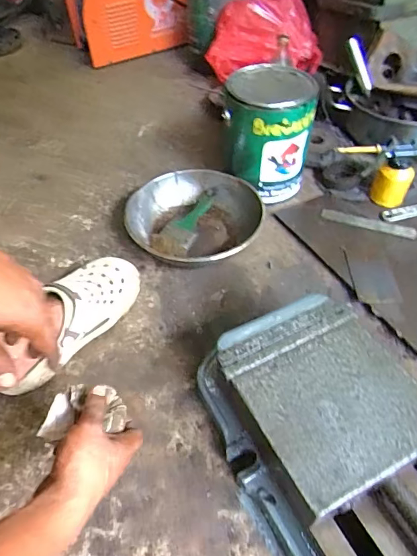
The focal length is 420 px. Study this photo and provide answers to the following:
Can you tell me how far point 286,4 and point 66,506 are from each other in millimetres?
1200

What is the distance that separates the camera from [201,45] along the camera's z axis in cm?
122.1

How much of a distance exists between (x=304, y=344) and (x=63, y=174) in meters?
0.724

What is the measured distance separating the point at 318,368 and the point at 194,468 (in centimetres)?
20.2

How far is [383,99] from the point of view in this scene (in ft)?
3.107

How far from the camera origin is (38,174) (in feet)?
3.174

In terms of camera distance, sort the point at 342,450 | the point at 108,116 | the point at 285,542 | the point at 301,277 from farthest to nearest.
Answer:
the point at 108,116 → the point at 301,277 → the point at 285,542 → the point at 342,450

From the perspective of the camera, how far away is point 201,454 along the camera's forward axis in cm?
53.6

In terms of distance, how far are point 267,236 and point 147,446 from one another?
1.459 ft

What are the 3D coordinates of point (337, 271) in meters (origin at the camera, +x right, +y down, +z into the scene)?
(0.222, -0.011, 0.734)

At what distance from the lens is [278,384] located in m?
0.468

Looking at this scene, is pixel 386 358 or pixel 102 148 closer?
pixel 386 358

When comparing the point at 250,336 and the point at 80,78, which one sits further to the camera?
the point at 80,78

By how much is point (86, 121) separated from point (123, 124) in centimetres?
11.3

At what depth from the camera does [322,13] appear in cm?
110.3

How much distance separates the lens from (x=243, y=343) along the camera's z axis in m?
0.505

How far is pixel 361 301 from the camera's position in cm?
68.6

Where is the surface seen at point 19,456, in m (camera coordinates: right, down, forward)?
(-0.245, 0.231, 0.536)

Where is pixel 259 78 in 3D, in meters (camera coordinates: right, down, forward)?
(0.092, -0.361, 0.776)

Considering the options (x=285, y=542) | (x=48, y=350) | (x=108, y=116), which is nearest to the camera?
(x=48, y=350)

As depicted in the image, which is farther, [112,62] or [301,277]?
[112,62]

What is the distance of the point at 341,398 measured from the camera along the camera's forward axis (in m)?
0.456

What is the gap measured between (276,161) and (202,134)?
12.63 inches
